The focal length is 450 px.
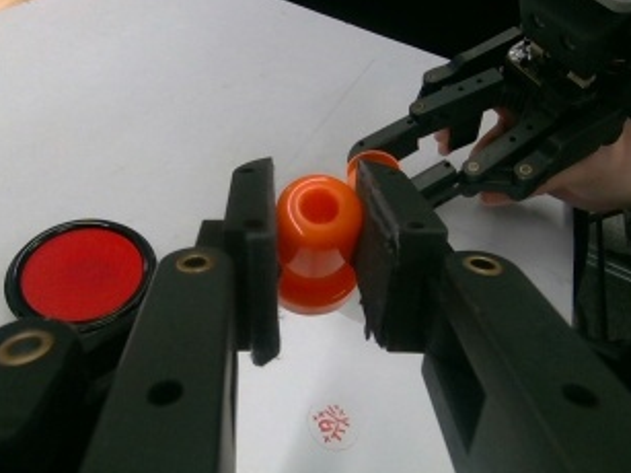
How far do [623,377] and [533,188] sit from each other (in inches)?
6.54

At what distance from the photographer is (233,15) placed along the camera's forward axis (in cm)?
44.7

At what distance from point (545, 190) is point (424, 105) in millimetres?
77

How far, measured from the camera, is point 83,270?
8.19 inches

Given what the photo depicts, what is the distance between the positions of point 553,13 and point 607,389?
18.9cm

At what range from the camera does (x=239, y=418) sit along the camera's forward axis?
0.628ft

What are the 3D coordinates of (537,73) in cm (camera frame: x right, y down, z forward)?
(10.7, -7.9, 22.4)

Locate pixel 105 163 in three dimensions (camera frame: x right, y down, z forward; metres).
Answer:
(-0.133, -0.046, 0.274)

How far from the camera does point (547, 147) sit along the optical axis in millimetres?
209

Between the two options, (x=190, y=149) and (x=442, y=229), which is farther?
(x=190, y=149)

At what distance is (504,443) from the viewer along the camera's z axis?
5.7cm

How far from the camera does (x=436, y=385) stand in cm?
8.0

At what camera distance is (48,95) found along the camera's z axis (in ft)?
1.00

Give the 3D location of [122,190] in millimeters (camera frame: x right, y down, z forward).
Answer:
(-117, -28, 262)

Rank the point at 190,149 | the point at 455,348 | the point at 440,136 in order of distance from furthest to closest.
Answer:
the point at 190,149
the point at 440,136
the point at 455,348

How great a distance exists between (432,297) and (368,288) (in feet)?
0.05

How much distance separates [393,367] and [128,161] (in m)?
0.20

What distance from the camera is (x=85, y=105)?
1.004ft

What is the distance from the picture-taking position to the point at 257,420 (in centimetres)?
19.2

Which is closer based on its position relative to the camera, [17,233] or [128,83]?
[17,233]

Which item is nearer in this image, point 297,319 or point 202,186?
point 297,319

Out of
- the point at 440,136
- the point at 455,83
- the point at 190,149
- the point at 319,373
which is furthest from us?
the point at 190,149

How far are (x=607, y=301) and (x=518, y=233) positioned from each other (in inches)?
45.70
